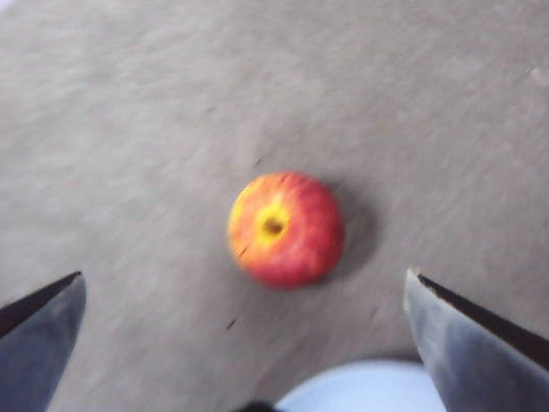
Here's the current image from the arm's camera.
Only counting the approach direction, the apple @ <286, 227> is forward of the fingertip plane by 0.147 metres.
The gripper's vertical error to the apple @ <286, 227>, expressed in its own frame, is 0.051 metres down.
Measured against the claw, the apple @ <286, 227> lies right.
